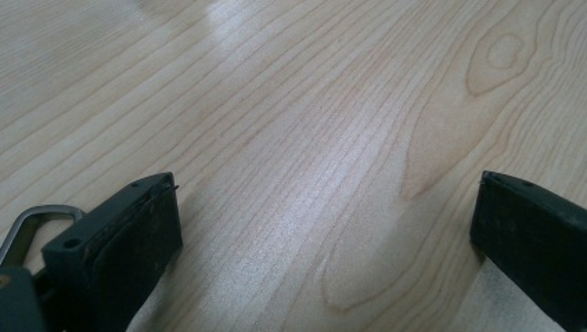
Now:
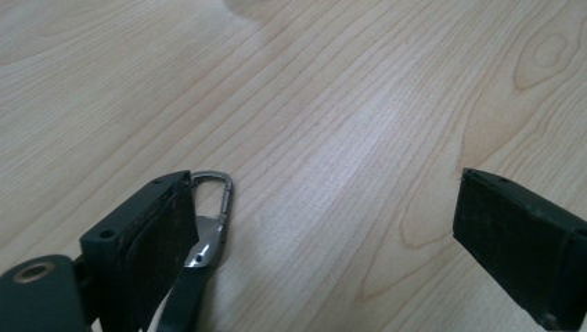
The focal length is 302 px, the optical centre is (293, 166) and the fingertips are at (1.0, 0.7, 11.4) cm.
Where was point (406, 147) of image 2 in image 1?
[334, 167]
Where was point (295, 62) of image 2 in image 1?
[201, 63]
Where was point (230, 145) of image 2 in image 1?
[98, 169]
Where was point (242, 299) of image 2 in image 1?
out of view
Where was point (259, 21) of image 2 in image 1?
[163, 16]
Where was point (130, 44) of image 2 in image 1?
out of view
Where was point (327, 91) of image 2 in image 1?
[237, 98]
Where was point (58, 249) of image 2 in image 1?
out of view
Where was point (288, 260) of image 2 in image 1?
out of view
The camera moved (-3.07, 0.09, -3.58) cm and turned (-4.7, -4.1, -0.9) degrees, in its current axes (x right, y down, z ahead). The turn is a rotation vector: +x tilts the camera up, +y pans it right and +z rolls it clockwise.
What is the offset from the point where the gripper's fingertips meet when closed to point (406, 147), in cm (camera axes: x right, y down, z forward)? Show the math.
Match in image 1: (334, 167)
Lens distortion: small
With the camera's turn undone = (334, 167) rotated by (4.7, 4.1, 0.9) degrees = (357, 143)
Disparity in x = 357 - 406 = -49 px
Pixels from centre = 357 - 293 = 64 px
Depth = (focal length * move right - pixels from centre * move ahead) / disparity = (302 * (-3.07) - 64 * (-3.58)) / (-49) = (-927.14 - (-229.12)) / (-49) = -698.02 / (-49) = 14.2 cm
Right of the camera = (x - centre x) * depth / focal length = (406 - 293) * 14.2 / 302 = 5.3 cm
Down from the camera = (y - centre y) * depth / focal length = (147 - 166) * 14.2 / 302 = -0.9 cm
From the fingertips = (right, down, depth) - fingertips = (5.3, -0.9, 14.2) - (1.0, 0.7, 11.4) = (4.3, -1.6, 2.8) cm
Is that point where the fingertips would close? no
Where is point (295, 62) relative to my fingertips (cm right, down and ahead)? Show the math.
Match in image 1: (201, 63)
Lens distortion: small
With the camera's turn undone = (201, 63) rotated by (4.7, 4.1, 0.9) degrees = (223, 35)
Disparity in x = 223 - 295 = -72 px
Pixels from centre = 223 - 293 = -70 px
Depth = (focal length * move right - pixels from centre * move ahead) / disparity = (302 * (-3.07) - (-70) * (-3.58)) / (-72) = (-927.14 - 250.6) / (-72) = -1177.74 / (-72) = 16.4 cm
Right of the camera = (x - centre x) * depth / focal length = (295 - 293) * 16.4 / 302 = 0.1 cm
Down from the camera = (y - centre y) * depth / focal length = (62 - 166) * 16.4 / 302 = -5.6 cm
From the fingertips = (right, down, depth) - fingertips = (0.1, -5.6, 16.4) - (1.0, 0.7, 11.4) = (-0.9, -6.3, 5.0) cm
Is that point where the fingertips would close? no
